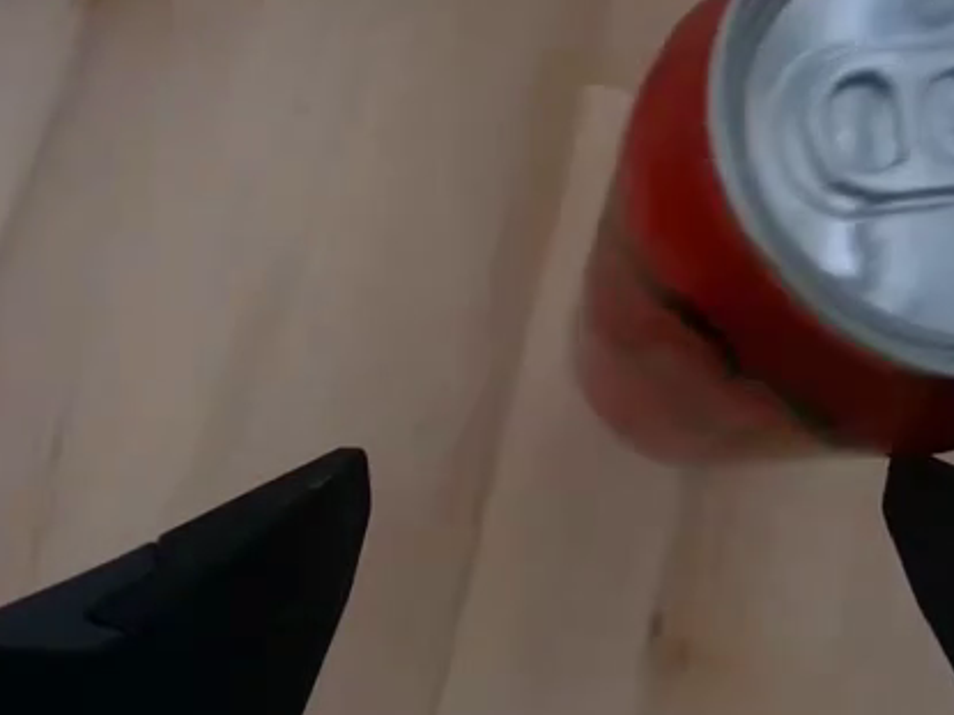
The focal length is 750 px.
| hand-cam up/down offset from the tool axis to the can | up 4.7cm |
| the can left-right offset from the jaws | right 2.6cm |
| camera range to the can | 7.3cm |
